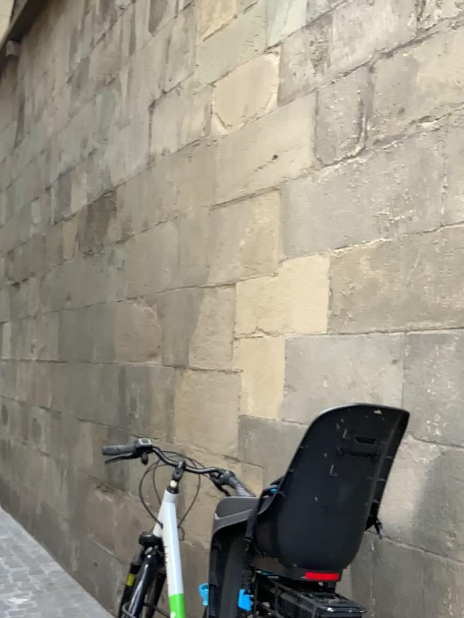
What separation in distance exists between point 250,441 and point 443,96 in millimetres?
1414

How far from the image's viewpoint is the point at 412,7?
7.80 ft

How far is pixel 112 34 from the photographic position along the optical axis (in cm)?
486

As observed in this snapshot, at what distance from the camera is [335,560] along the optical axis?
82.8 inches

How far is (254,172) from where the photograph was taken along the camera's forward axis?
3139 millimetres

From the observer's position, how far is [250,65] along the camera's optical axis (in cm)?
322

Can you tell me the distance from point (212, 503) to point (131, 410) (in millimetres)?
1086

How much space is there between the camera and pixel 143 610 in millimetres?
3154

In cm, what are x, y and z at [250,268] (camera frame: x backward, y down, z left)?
(-312, -15, -7)

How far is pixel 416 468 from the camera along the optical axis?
7.21 ft

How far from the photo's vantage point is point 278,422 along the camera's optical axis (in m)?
2.86

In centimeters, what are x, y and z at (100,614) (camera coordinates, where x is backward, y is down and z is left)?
(-437, 166, 71)

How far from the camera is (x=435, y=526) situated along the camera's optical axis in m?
2.12

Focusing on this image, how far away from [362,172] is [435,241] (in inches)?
16.5

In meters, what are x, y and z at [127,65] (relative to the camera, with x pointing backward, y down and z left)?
(-4.57, -1.31, 0.56)

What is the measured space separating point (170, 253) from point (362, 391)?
166 centimetres

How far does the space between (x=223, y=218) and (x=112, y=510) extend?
1.87m
